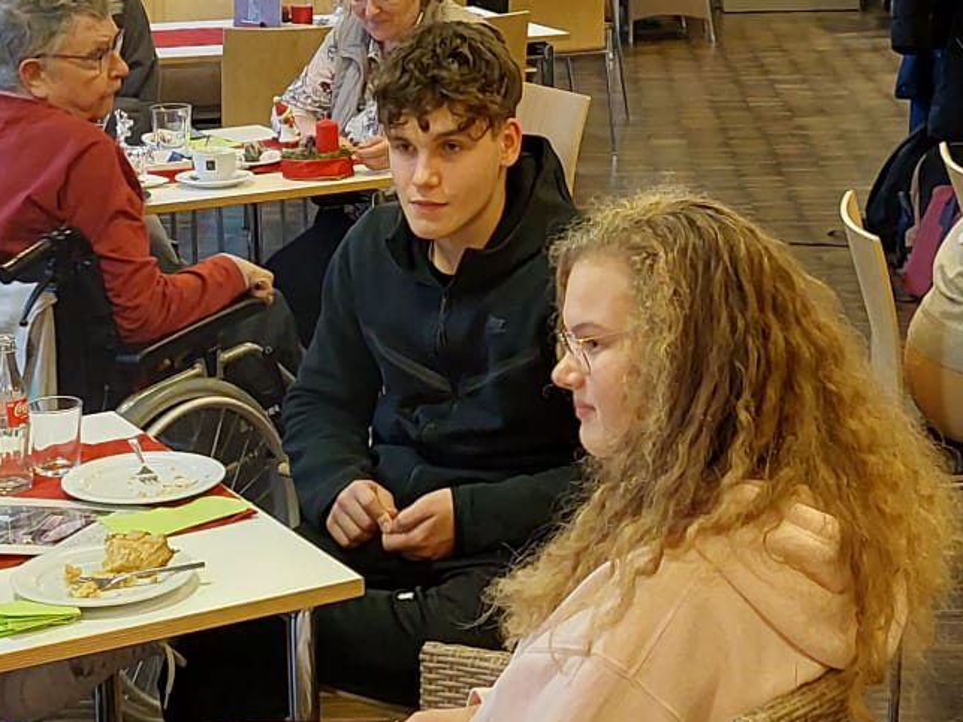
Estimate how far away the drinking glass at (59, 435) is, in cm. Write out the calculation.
Opposite edges: (56, 395), (56, 475)
Physical size: about 11.3 cm
Size in pixels = 475 - 395 = 80 px
Focal length: about 2390 px
Distance from the camera = focal length * physical size / size in pixels = 2390 * 11.3 / 80 = 337.6 cm
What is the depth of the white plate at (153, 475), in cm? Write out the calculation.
Opposite edges: (61, 485), (224, 472)
Physical size: about 22.2 cm
Size in pixels = sqrt((224 - 61)^2 + (485 - 472)^2) = 164 px
Distance from the camera = focal length * physical size / size in pixels = 2390 * 22.2 / 164 = 323.5 cm
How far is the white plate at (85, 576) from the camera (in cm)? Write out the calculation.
Opposite edges: (15, 572), (196, 584)
Physical size: about 21.8 cm
Size in pixels = sqrt((196 - 15)^2 + (584 - 572)^2) = 181 px
Distance from the camera = focal length * physical size / size in pixels = 2390 * 21.8 / 181 = 287.9 cm
